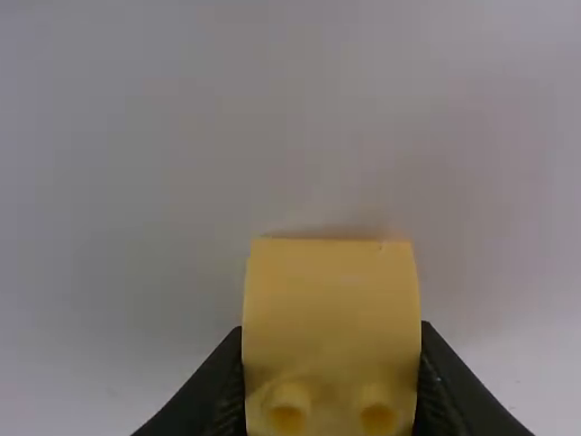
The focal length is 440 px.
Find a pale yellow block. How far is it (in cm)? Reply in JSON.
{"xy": [330, 309], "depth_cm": 7.9}
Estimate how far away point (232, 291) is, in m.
0.10
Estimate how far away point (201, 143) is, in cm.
7.9
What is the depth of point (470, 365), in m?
0.12
